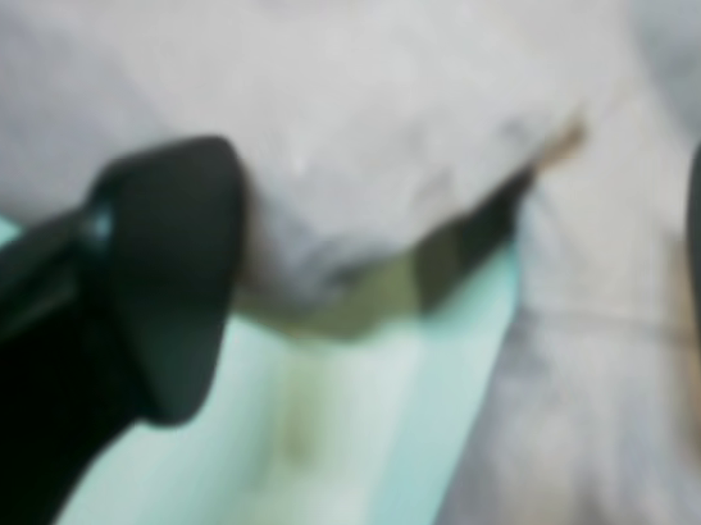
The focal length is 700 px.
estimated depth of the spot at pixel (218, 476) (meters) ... 0.18
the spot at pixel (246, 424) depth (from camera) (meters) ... 0.18
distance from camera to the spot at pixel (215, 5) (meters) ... 0.16
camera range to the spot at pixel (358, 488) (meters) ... 0.18
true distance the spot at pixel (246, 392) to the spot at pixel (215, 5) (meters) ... 0.09
